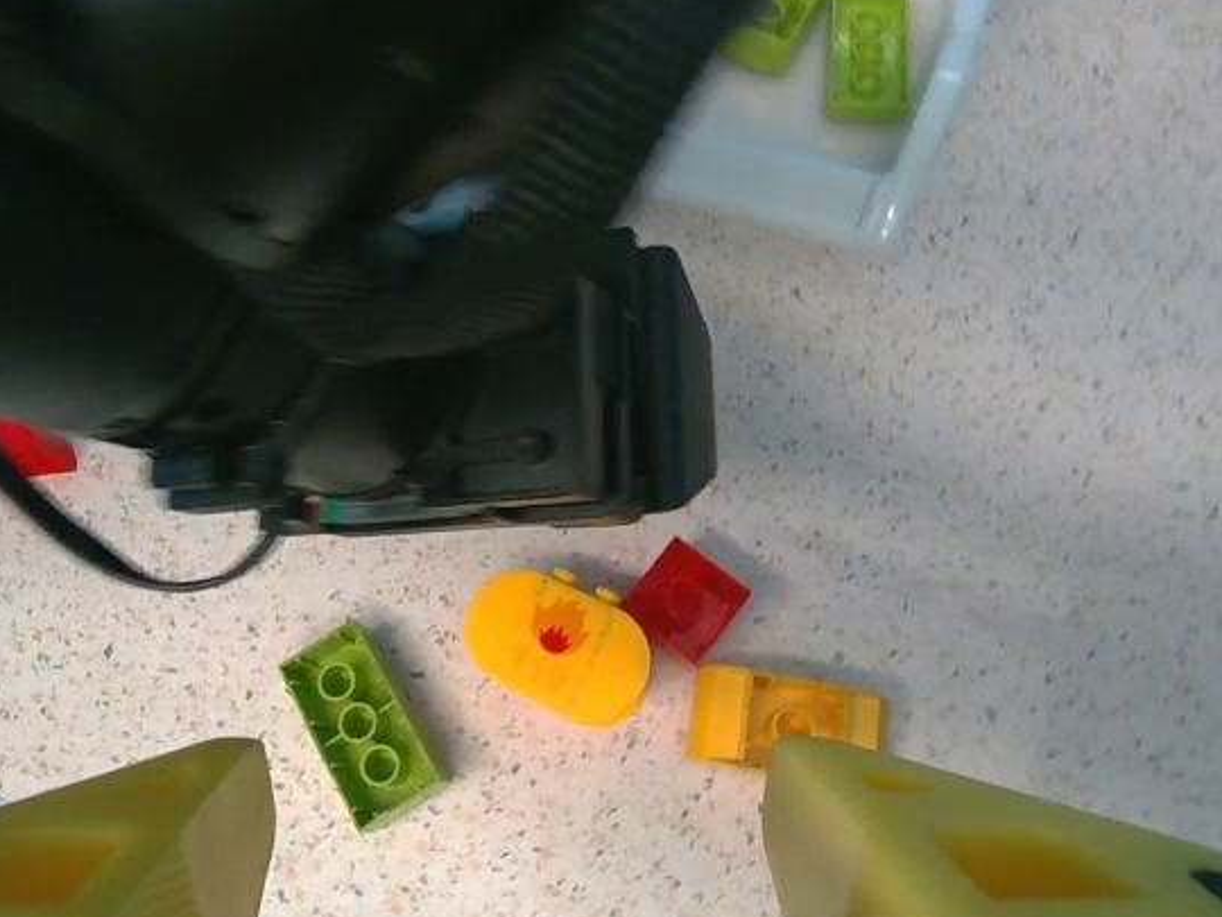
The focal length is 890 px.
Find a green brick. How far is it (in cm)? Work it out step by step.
Position in the image: (381, 761)
Opposite edges: (314, 644), (405, 806)
Size in pixels = sqrt((405 - 314)^2 + (806 - 644)^2) = 186 px
Physical size: about 6.4 cm
Distance = focal length * physical size / size in pixels = 890 * 6.4 / 186 = 30.6 cm
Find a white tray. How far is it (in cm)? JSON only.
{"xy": [754, 150], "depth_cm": 32.9}
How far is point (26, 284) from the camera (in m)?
0.098
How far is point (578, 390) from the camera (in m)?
0.161
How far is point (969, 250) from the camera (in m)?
0.351
